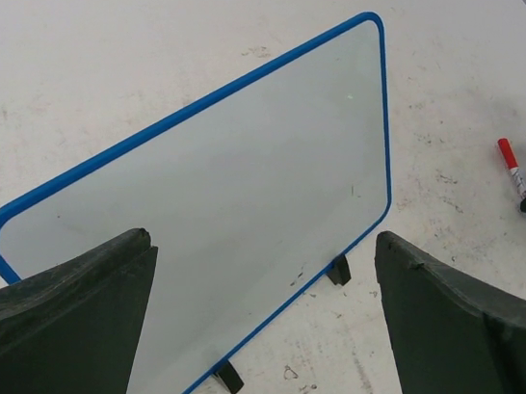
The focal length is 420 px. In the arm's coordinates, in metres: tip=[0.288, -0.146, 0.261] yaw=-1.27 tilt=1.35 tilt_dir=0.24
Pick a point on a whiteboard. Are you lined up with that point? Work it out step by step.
Whiteboard: pixel (251, 180)
Going straight down, the gripper lands at: (204, 319)
Offset right in the picture ~ 0.018 m
Offset up in the picture ~ 0.085 m
Picture right, in the arm's axes = (cos(yaw), sin(yaw)) = (cos(-1.27), sin(-1.27)) = (0.296, -0.955)
Picture up, in the arm's axes = (-sin(yaw), cos(yaw)) = (0.955, 0.296)
Move = offset right * picture right + offset up * picture up = 0.018 * (0.296, -0.955) + 0.085 * (0.955, 0.296) = (0.087, 0.008) m
Goal = tip + move = (0.288, -0.146) + (0.087, 0.008) = (0.375, -0.138) m
Distance to move = sqrt(0.087**2 + 0.008**2) = 0.087 m
Lined up (within 0.02 m)? 0.087 >= 0.02, so no
